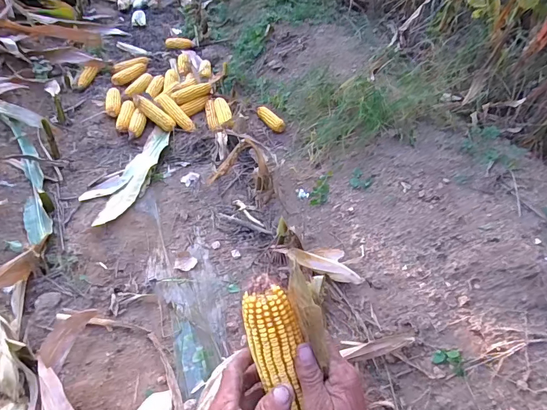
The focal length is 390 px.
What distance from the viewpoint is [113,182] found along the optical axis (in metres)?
1.257

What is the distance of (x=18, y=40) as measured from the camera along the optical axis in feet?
5.572

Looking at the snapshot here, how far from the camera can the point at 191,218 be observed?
122.1cm

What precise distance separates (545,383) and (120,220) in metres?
1.134

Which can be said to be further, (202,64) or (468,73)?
(202,64)

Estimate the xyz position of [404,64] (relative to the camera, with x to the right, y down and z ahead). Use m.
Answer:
(0.537, -0.579, 1.619)

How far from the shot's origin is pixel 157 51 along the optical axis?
6.614 ft

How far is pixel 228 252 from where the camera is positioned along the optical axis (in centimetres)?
113.3

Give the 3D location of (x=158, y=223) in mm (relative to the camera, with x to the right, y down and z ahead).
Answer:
(-361, 59, 1196)

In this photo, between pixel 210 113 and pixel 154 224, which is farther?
pixel 210 113

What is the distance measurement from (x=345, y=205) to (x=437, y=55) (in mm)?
949

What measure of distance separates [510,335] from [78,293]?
1.016m

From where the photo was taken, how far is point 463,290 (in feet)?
3.234

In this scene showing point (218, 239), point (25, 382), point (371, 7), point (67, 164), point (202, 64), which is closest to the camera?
point (25, 382)

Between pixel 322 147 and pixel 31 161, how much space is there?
100.6 centimetres

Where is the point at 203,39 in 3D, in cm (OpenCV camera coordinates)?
(-39.3, -91.8, 212.2)

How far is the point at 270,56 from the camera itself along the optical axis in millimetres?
1913

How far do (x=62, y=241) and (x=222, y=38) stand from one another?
5.005 ft

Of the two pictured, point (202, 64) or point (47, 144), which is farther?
point (202, 64)

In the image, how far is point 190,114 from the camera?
163.1 centimetres

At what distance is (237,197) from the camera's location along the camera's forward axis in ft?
4.248

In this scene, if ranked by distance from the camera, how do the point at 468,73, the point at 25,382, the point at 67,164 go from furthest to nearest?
the point at 468,73
the point at 67,164
the point at 25,382

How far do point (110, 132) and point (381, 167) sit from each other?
1.008 m
